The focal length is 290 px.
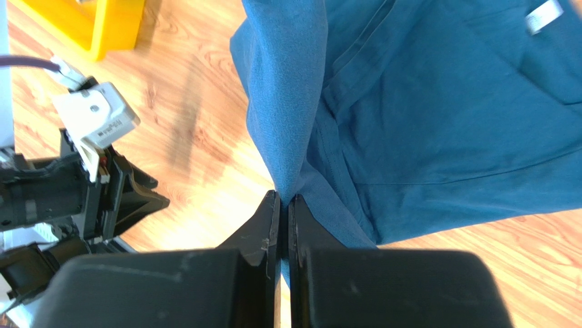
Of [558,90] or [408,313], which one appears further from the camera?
[558,90]

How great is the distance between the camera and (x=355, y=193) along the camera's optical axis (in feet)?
0.98

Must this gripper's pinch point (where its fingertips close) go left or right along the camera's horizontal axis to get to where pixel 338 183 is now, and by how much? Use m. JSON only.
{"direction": "right", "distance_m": 0.052}

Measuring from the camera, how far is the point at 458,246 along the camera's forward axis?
0.946 ft

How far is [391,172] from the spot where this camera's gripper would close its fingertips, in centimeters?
17.4

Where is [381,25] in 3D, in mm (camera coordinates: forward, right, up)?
(252, 82, 119)

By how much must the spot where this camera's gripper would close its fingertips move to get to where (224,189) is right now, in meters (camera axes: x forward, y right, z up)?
(0.244, -0.084, -0.018)

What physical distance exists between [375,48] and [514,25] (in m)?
0.10

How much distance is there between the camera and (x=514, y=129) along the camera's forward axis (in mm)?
240

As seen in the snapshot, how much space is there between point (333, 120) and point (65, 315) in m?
0.28

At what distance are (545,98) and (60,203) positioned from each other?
1.334ft

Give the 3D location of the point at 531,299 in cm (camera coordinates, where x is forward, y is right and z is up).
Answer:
(27.5, 23.1, -12.9)

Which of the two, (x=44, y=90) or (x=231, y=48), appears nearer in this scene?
(x=231, y=48)

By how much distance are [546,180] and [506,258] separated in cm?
8.3

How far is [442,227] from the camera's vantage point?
0.28 metres

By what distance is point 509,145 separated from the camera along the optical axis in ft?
0.81

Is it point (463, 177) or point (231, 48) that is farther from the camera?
point (231, 48)

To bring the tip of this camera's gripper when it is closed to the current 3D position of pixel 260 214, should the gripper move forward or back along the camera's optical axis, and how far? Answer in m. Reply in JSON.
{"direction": "back", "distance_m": 0.040}

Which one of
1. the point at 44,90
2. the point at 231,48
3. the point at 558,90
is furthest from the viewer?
the point at 44,90

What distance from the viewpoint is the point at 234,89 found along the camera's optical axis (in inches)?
13.50

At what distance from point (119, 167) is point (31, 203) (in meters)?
0.07

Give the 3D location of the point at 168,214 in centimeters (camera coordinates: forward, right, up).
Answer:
(45.7, -18.6, -8.0)

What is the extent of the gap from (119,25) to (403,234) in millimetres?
397

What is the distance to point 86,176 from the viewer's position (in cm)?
24.9

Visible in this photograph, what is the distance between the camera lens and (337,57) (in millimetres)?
277

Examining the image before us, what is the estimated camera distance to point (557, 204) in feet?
0.79

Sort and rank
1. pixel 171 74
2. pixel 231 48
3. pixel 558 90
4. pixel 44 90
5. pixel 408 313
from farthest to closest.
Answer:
pixel 44 90, pixel 171 74, pixel 231 48, pixel 558 90, pixel 408 313
